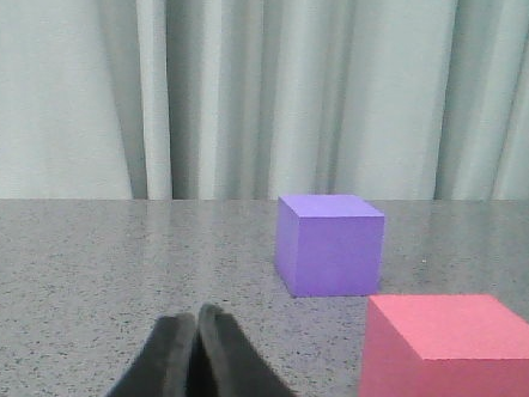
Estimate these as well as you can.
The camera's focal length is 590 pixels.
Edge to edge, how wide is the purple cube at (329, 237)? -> It's about 79 millimeters across.
